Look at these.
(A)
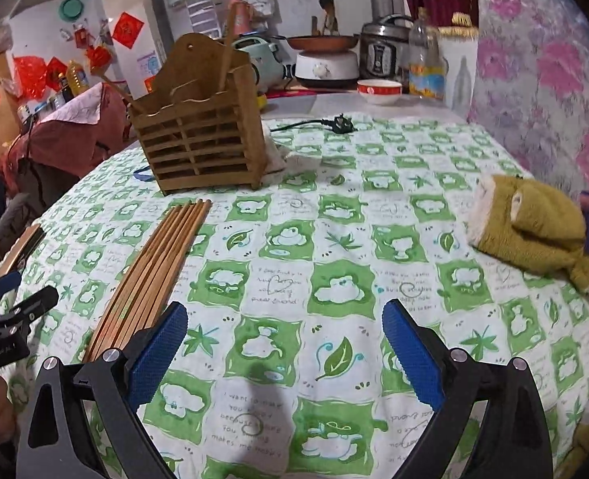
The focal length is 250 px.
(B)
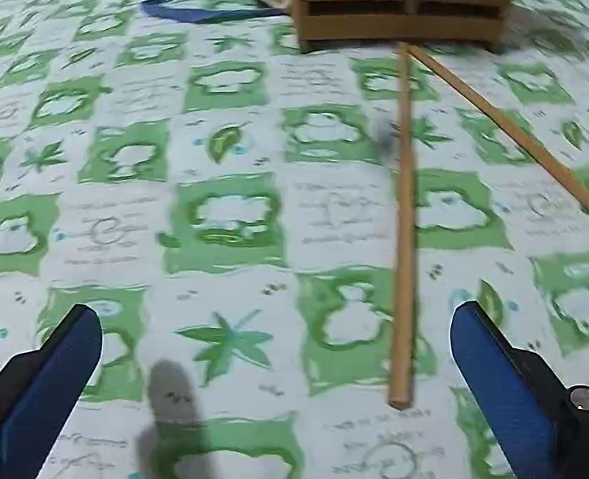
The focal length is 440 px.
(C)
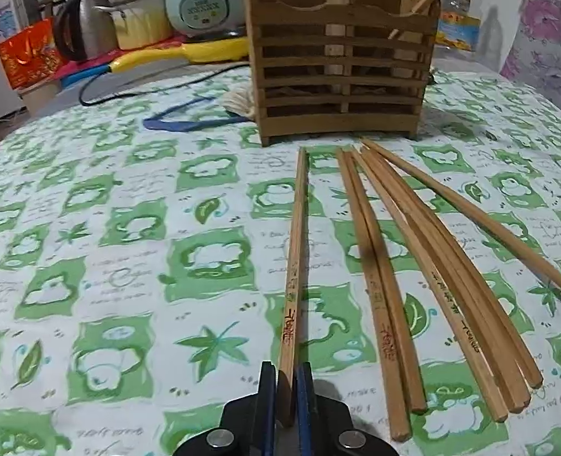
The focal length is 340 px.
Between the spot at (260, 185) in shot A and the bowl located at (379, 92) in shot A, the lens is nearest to the spot at (260, 185) in shot A.
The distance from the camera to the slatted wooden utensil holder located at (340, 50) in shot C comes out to 9 inches.
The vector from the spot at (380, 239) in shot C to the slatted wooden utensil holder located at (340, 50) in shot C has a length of 6 inches.
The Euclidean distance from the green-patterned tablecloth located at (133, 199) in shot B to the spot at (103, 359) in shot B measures 3 inches.
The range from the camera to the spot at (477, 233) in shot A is 7 inches.
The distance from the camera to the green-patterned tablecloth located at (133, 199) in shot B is 7 inches.
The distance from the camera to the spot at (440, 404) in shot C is 4 inches.
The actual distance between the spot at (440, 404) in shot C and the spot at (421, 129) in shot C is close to 10 inches.
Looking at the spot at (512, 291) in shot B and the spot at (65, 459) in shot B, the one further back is the spot at (512, 291) in shot B.
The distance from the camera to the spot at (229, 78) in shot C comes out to 17 inches.
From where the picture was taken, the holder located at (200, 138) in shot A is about 9 inches away.
